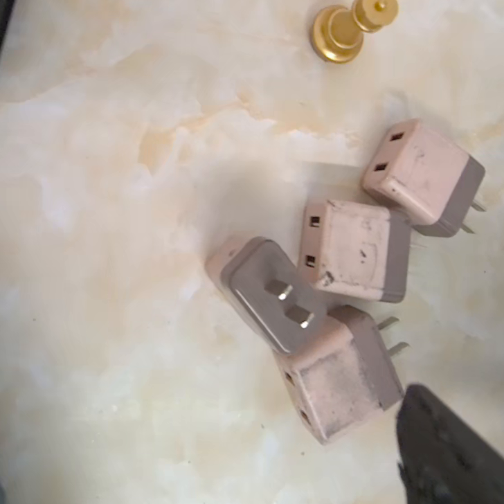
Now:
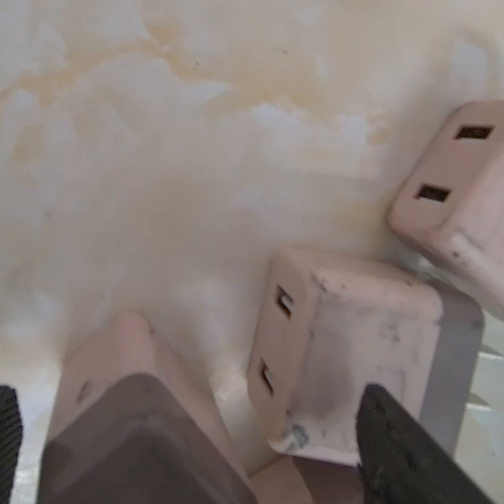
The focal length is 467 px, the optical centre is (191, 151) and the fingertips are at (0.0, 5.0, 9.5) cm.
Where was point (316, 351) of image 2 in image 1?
[332, 234]
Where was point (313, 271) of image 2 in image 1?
[327, 199]
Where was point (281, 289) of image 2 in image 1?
[312, 216]
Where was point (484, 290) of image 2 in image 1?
[408, 208]
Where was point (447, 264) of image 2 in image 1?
[390, 198]
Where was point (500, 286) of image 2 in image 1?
[416, 204]
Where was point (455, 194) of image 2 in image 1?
[389, 164]
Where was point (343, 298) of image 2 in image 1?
[343, 210]
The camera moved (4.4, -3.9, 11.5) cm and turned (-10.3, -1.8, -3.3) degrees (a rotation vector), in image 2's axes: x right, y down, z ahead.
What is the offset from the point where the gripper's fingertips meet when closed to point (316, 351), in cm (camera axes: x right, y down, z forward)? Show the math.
Match in image 1: (332, 234)
Lens distortion: small
Corrected for the turn = (332, 234) rotated by (10.3, 1.8, 3.3) degrees = (343, 158)
Shift in y = 158 - 351 = -193 px
Pixels from centre = 158 - 151 = 7 px
Depth = (focal length · move down - pixels from centre · move ahead) / shift = (467 · (-3.9) - 7 · 11.5) / (-193) = (-1821.3 - 80.5) / (-193) = -1901.8 / (-193) = 9.9 cm
Right of the camera ≈ 2.6 cm
Down from the camera ≈ 4.0 cm
Offset = (right, down, depth) - fingertips = (2.6, 4.0, 9.9) - (0.0, 5.0, 9.5) = (2.6, -1.0, 0.4) cm
Between the fingers? maybe
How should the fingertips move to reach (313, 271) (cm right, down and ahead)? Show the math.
Match in image 1: (327, 199)
Lens distortion: small
Corrected for the turn = (327, 199) rotated by (10.3, 1.8, 3.3) degrees = (342, 123)
Shift in y = 123 - 271 = -148 px
Pixels from centre = 123 - 151 = -28 px
Depth = (focal length · move down - pixels from centre · move ahead) / shift = (467 · (-3.9) - (-28) · 11.5) / (-148) = (-1821.3 - (-322)) / (-148) = -1499.3 / (-148) = 10.1 cm
Right of the camera ≈ 2.6 cm
Down from the camera ≈ 2.4 cm
Offset = (right, down, depth) - fingertips = (2.6, 2.4, 10.1) - (0.0, 5.0, 9.5) = (2.6, -2.6, 0.6) cm
Between the fingers? no
